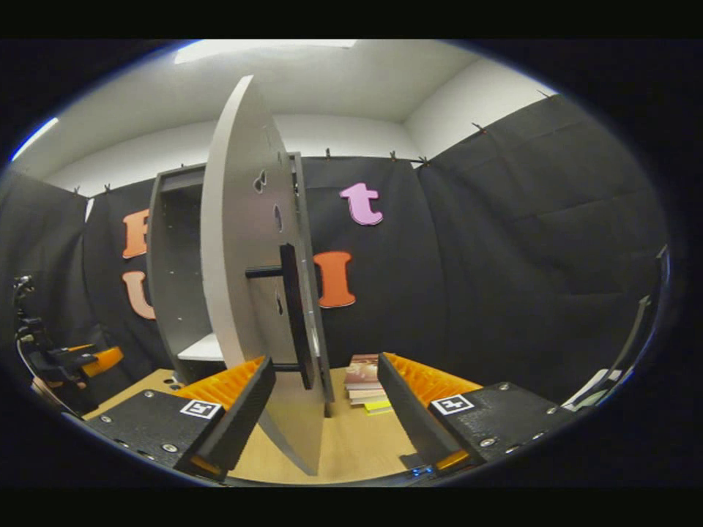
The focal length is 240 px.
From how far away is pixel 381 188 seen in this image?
3.874 ft

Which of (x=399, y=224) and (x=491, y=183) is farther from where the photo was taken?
(x=399, y=224)

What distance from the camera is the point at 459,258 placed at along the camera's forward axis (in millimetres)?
1105

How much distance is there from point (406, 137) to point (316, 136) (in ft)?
2.986

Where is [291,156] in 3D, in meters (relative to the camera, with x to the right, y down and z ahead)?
(-0.148, -0.320, 0.535)

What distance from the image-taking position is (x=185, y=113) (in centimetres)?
111.6

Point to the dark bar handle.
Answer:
(294, 315)

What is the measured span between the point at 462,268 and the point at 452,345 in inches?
18.76

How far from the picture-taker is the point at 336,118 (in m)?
1.794

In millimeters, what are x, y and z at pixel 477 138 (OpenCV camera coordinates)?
(635, -679, 858)

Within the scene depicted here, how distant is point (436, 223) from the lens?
4.006 feet

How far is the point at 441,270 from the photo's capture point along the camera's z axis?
47.15 inches

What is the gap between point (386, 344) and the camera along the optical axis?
1.080 meters

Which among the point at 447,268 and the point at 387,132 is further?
the point at 387,132

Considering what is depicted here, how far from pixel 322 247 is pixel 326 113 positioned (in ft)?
5.460

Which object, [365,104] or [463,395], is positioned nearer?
[463,395]

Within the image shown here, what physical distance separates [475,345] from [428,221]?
77.9 cm

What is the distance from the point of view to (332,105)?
65.14 inches
